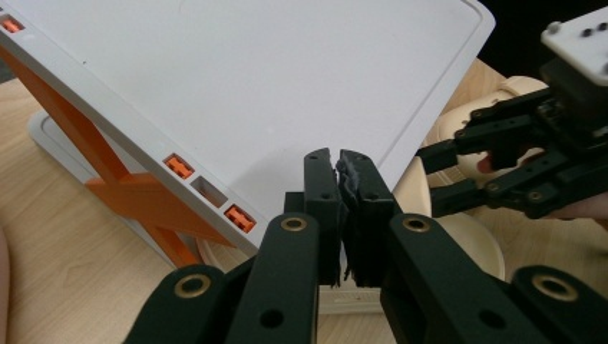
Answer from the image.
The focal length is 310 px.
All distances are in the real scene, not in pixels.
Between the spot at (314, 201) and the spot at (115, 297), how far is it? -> 21.9 centimetres
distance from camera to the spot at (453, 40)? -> 19.2 centimetres
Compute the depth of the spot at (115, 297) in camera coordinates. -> 22.3 centimetres
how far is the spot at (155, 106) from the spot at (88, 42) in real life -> 4.0 centimetres
